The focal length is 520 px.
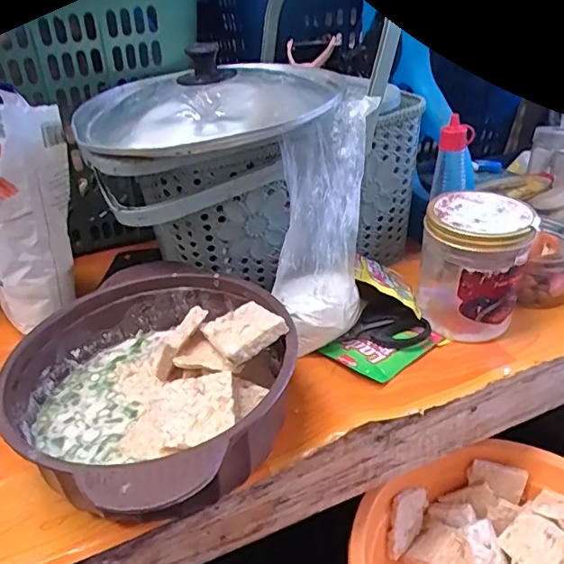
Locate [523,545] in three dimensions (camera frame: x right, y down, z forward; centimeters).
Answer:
(22.4, 24.4, 48.4)

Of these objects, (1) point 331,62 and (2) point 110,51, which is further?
(1) point 331,62

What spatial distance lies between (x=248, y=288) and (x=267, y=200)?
0.092 metres

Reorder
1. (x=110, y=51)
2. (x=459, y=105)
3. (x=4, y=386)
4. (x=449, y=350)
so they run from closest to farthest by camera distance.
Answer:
(x=4, y=386)
(x=449, y=350)
(x=110, y=51)
(x=459, y=105)

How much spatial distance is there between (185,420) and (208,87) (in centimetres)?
27.8

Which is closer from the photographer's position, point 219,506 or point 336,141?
point 219,506

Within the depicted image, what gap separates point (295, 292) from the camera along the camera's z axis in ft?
1.494

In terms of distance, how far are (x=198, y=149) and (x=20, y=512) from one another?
288 mm

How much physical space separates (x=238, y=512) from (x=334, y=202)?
25.3cm

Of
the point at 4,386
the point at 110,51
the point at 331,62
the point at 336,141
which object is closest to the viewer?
the point at 4,386

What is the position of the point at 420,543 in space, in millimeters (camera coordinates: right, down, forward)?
(138, 262, 524)

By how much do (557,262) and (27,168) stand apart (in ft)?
1.630

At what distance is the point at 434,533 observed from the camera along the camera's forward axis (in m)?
0.523

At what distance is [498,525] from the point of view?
0.514m

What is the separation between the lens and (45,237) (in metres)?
0.490

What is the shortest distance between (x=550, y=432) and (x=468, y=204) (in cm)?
48.0

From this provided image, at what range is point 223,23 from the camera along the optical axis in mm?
710

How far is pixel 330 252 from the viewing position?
1.420ft

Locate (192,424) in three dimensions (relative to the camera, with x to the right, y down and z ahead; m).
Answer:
(-0.061, 0.098, 0.358)

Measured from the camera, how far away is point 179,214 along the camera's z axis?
451mm

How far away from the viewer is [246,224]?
0.488 m

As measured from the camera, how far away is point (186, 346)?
402 millimetres
